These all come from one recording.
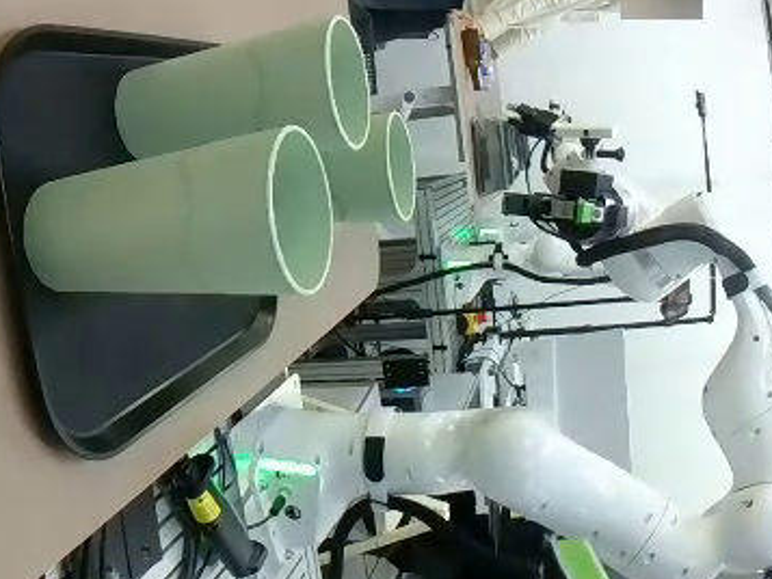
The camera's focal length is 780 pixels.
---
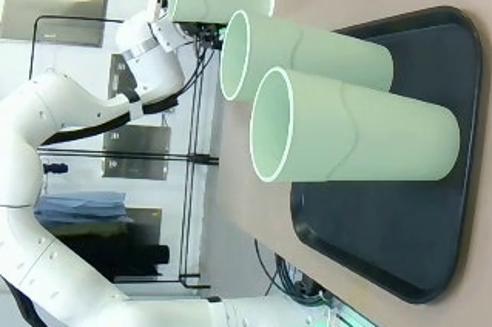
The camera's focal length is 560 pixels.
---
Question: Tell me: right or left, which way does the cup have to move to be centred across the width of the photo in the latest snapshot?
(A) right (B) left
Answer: (B) left

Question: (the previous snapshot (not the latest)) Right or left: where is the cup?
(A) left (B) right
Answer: (A) left

